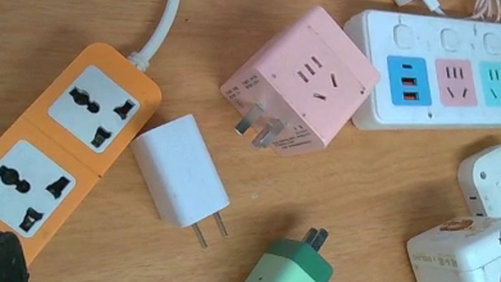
For a grab at the centre of this view, which way should the robot correct to get the orange plastic power strip, left or right? left
After rotating the picture half a turn, is the orange plastic power strip on the left or right of the white charger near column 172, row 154? right
Would you disagree or agree with calling it a mistake to say the white charger is right of the gripper from the camera's view? agree
